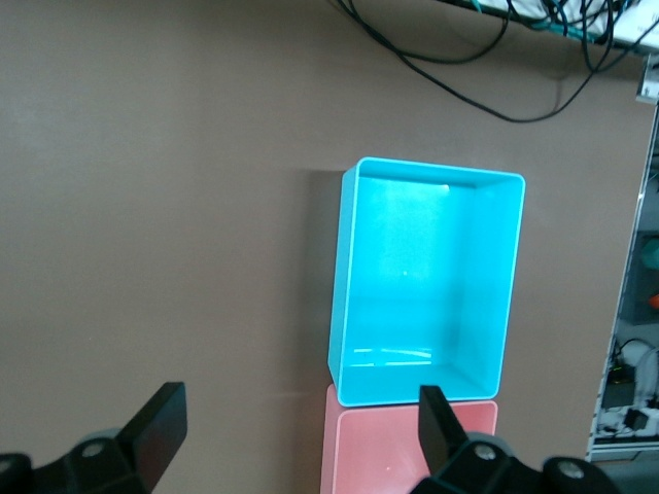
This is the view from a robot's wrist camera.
the point at (129, 241) depth ... 51.9 cm
more distant of the point at (107, 236) / the point at (159, 440) ... The point at (107, 236)
sensor-to-point at (324, 277) distance ... 58.9 cm
sensor-to-point at (146, 233) distance ... 52.3 cm
more remote of the point at (291, 337) and the point at (571, 297) ... The point at (571, 297)
